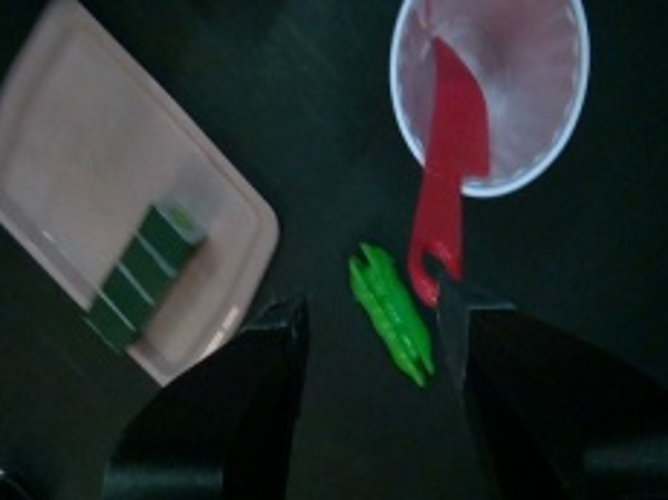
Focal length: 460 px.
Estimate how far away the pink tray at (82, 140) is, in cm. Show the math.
Physical span ≈ 16.1 cm
Edges: (43, 264), (189, 123)
Span in the image = √((189 - 43)² + (264 - 123)²) = 203 px
Depth = focal length × physical span / span in the image = 460 × 16.1 / 203 = 36.5 cm
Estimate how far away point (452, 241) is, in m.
0.21
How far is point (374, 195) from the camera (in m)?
0.36
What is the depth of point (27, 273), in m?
0.39
